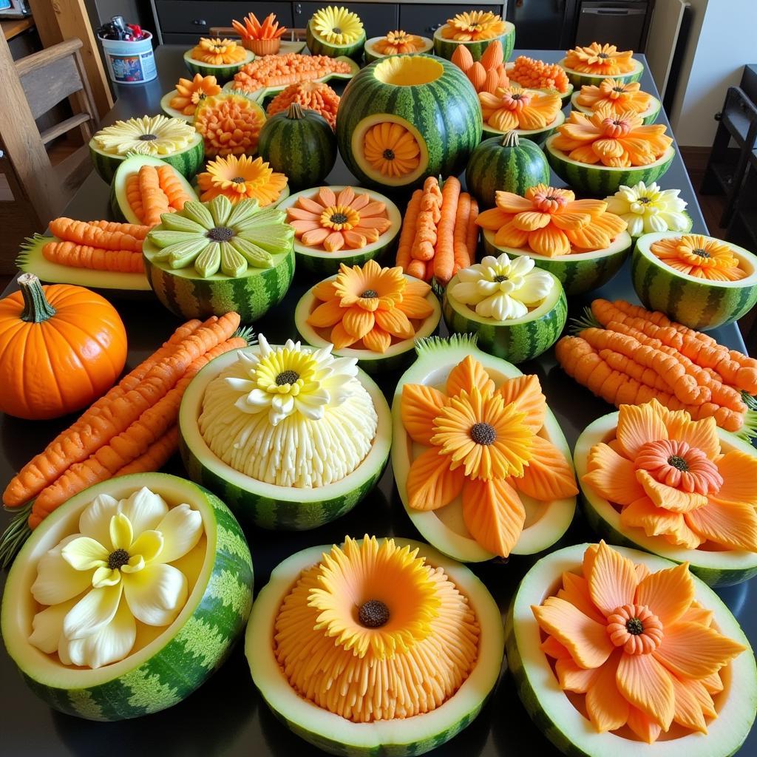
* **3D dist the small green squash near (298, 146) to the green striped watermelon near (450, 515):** 780 millimeters
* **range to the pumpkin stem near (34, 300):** 1276 millimeters
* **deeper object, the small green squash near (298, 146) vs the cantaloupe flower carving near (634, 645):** the small green squash
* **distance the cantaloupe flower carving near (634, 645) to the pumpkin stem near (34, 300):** 832 millimeters
